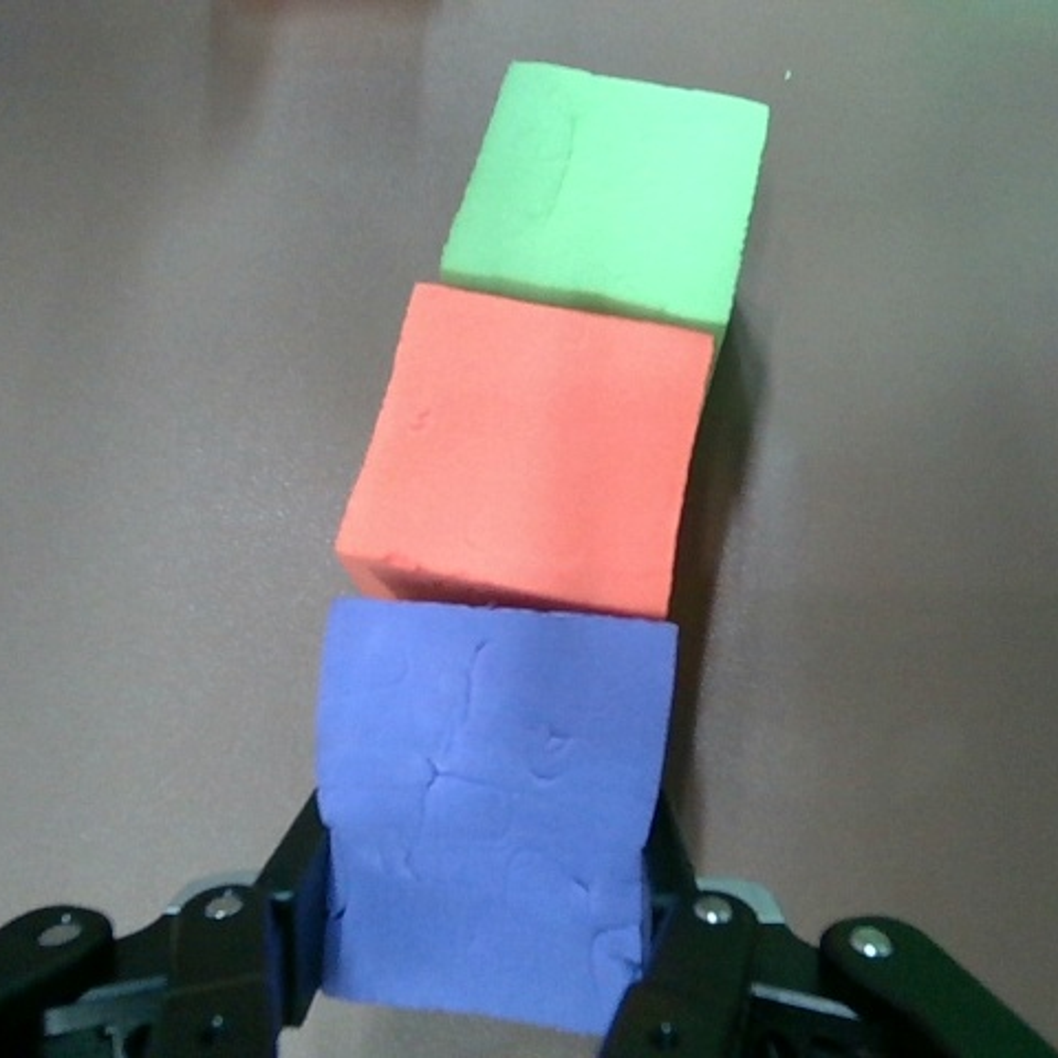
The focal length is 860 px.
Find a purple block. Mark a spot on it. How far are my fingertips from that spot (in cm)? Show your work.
Where the fingertips would meet: at (490, 862), depth ~ 16.4 cm
Purple block: at (490, 739), depth ~ 13.7 cm
Ahead = object depth - fingertip depth = 13.7 - 16.4 = -2.7 cm
Right of the fingertips ~ 0.2 cm
Down from the fingertips ~ -3.0 cm
Distance = sqrt(ahead**2 + right**2 + down**2) = sqrt((-2.7)**2 + 0.2**2 + (-3.0)**2) = 4.0 cm
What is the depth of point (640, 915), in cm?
12.9
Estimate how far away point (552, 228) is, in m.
0.176
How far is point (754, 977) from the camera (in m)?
0.102
